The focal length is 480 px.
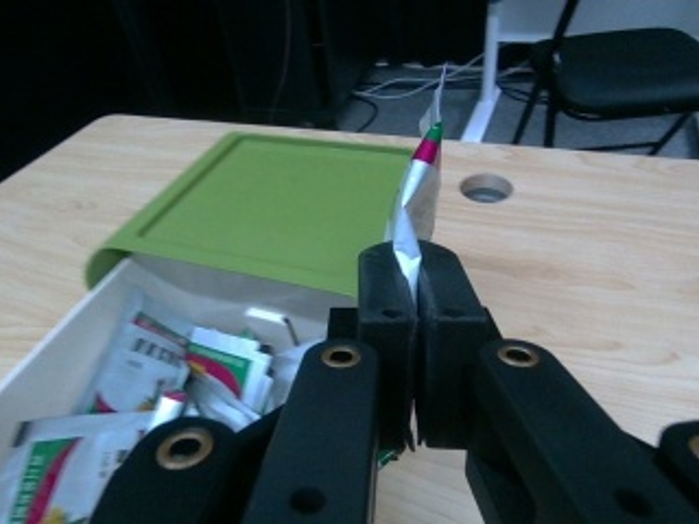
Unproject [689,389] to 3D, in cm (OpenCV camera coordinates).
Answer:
(20.4, 7.7, 28.0)

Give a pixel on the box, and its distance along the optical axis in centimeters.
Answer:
[36,383], 20.5 centimeters

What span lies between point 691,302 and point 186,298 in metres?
0.337

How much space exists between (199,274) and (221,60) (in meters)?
1.426

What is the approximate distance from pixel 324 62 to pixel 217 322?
1535mm

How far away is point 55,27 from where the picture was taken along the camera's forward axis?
1102mm

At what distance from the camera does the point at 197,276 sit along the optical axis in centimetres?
24.9

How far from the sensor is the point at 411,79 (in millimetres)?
2079

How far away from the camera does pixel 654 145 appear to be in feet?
4.600

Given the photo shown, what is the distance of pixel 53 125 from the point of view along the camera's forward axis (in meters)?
1.125

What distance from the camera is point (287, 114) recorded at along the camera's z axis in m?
1.672

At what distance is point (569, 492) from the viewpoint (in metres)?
0.048

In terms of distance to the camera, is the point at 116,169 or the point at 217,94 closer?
the point at 116,169

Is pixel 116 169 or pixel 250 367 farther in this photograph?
pixel 116 169

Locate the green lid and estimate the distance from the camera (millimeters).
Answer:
[265,208], 249 millimeters

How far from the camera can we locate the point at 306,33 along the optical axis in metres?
1.490

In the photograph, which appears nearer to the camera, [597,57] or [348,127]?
[597,57]

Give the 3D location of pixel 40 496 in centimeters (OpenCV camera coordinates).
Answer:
(-13.0, 9.9, 19.9)

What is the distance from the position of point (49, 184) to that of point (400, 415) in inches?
23.46
